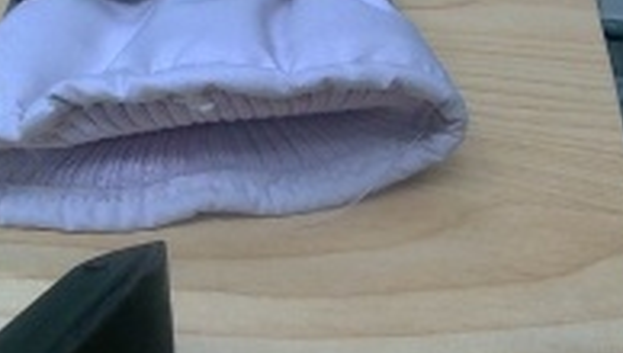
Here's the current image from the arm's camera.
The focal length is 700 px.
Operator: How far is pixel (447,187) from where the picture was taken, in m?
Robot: 0.171
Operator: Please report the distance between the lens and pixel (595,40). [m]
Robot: 0.222
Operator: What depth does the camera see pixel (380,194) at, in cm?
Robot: 16.9
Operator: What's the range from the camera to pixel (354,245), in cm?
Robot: 15.7
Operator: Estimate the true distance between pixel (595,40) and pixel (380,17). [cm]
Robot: 9.4
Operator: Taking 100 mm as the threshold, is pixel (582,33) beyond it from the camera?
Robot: Yes
